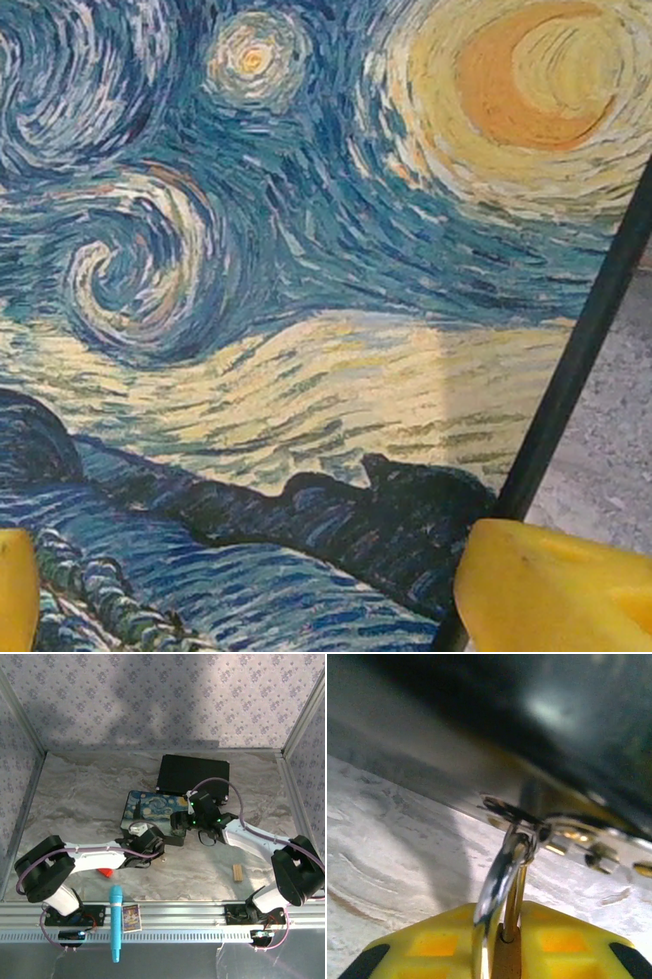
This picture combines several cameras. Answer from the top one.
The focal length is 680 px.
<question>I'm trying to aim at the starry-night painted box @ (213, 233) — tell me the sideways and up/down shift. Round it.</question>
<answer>left by 1 cm, up by 3 cm</answer>
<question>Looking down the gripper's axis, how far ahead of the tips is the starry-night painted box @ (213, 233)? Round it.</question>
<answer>4 cm</answer>
